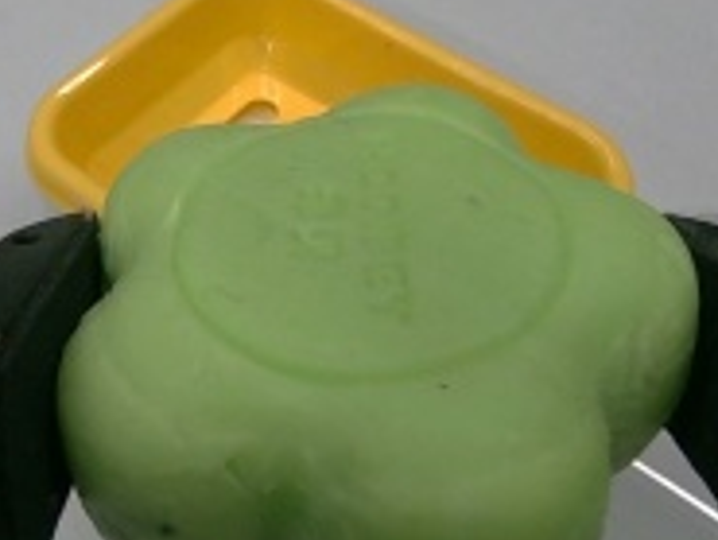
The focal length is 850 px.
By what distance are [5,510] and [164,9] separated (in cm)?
17.7

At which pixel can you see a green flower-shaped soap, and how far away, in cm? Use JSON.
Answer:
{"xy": [374, 359], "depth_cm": 7.1}

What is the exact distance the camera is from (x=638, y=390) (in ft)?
0.266

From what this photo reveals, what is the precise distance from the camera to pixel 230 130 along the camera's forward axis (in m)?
0.092

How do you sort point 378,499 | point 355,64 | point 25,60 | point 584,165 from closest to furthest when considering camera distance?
1. point 378,499
2. point 584,165
3. point 355,64
4. point 25,60

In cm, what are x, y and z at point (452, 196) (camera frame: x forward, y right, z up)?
(8.4, 0.9, 0.7)

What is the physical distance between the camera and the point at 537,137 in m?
0.207

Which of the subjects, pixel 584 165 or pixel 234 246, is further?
pixel 584 165

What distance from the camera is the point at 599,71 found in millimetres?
265

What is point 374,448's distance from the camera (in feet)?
0.219

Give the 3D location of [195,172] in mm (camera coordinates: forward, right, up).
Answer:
(86, -17, 10)

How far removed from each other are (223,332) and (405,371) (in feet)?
0.052

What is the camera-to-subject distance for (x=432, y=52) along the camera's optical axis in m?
0.215

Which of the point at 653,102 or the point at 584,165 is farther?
the point at 653,102

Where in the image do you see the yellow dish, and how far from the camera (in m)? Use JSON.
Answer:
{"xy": [258, 56], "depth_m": 0.242}

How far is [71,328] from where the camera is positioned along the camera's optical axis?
0.269ft

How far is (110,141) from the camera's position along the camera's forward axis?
0.708ft

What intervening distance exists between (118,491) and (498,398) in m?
0.033
